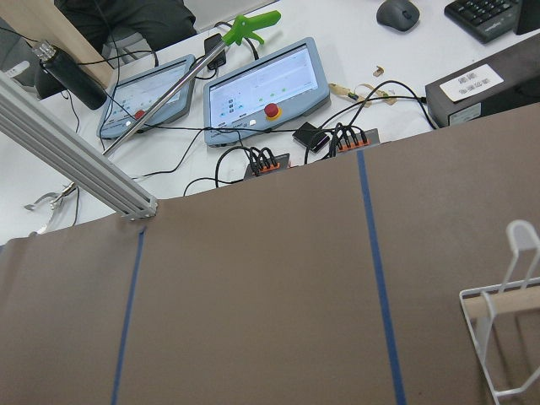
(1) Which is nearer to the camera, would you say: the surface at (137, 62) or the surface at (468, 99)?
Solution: The surface at (468, 99)
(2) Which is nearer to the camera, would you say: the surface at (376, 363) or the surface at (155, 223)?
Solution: The surface at (376, 363)
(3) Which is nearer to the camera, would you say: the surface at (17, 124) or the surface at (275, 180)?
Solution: The surface at (17, 124)
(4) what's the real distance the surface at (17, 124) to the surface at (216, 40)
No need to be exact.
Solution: Roughly 69 cm
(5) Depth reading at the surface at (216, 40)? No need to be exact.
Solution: Roughly 108 cm
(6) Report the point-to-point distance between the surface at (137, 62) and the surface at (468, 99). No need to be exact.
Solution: Roughly 100 cm
